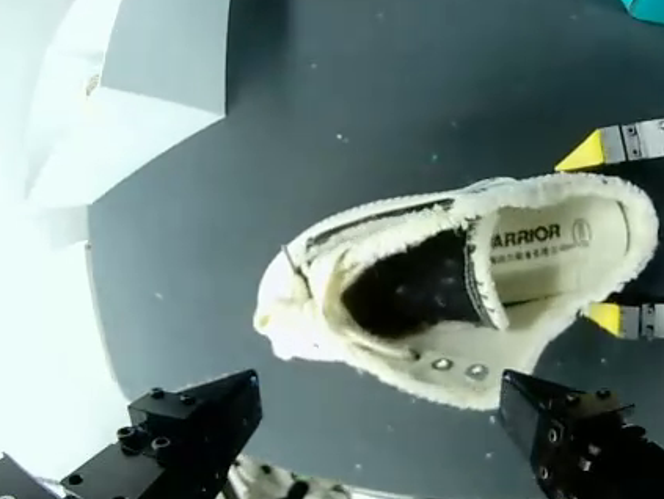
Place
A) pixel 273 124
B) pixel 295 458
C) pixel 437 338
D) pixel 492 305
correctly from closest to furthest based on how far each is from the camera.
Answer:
1. pixel 492 305
2. pixel 437 338
3. pixel 273 124
4. pixel 295 458

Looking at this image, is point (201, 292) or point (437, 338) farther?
point (201, 292)

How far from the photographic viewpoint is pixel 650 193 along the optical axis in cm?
14.2

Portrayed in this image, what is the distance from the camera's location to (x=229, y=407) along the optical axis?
86 mm

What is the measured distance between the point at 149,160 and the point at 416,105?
324 millimetres

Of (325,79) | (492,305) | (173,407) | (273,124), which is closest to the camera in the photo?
(173,407)

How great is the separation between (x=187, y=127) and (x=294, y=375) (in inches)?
10.35

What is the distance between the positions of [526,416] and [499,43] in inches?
9.20

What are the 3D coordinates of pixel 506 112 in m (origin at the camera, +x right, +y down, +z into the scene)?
(0.114, -0.094, 0.187)

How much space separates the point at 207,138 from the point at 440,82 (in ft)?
0.751

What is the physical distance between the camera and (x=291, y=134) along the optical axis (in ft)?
0.870

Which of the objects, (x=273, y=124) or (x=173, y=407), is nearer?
(x=173, y=407)

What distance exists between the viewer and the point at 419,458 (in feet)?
0.778

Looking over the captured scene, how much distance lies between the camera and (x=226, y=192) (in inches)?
11.94

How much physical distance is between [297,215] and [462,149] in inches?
5.38

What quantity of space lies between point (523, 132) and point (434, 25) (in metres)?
0.108

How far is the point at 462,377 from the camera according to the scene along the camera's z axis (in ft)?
0.428

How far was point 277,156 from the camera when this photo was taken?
10.75 inches

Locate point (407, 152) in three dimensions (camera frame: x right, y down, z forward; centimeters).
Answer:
(5.2, -6.8, 22.2)

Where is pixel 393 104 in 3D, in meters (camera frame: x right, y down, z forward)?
(0.042, -0.107, 0.224)

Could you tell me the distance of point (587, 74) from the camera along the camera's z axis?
15.4cm

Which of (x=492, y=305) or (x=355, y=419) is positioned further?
(x=355, y=419)

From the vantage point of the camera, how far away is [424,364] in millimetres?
145
